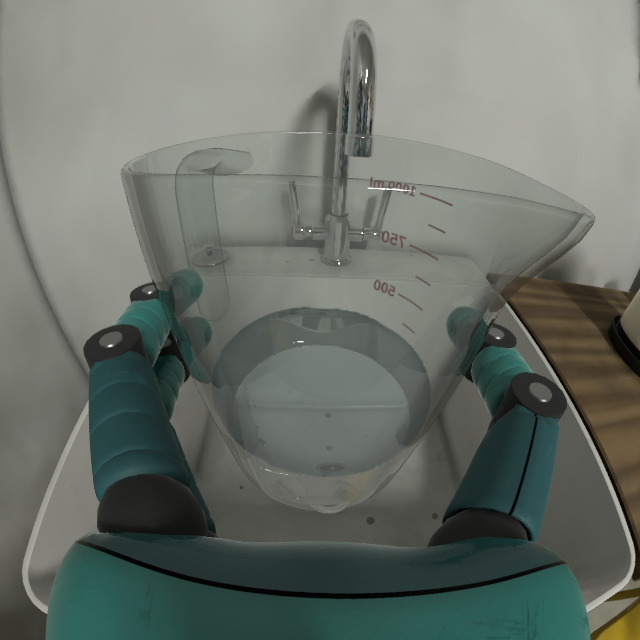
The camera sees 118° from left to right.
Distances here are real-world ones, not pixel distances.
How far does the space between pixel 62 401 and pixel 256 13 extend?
3.438 ft

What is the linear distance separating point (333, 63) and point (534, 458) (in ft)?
1.731

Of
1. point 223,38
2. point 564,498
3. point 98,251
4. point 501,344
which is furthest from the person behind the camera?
point 98,251

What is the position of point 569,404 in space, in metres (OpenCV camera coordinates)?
(0.300, 0.102, 0.278)

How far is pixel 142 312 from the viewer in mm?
85

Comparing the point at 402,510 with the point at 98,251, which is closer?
the point at 402,510

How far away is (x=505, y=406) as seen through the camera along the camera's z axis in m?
0.076

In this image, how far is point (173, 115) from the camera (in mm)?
402

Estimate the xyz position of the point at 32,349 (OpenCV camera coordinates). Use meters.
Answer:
(-0.760, 0.078, 0.566)

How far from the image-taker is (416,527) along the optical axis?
0.439 metres

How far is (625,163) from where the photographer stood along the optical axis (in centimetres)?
39.2

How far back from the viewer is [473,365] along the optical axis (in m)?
0.100

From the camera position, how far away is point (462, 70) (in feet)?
1.157

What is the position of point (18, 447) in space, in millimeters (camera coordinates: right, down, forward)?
(-764, 323, 469)

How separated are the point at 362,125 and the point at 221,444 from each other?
583mm

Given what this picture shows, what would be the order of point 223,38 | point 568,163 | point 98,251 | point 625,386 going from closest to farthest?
point 625,386
point 223,38
point 568,163
point 98,251

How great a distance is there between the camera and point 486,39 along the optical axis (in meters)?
0.308

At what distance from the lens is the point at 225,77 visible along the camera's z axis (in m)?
0.370

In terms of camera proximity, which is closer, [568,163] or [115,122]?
[115,122]

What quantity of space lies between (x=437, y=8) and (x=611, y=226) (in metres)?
0.625

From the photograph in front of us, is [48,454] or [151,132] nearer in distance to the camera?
[151,132]

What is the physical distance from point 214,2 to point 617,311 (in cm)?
95.8

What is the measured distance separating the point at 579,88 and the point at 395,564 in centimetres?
74.5
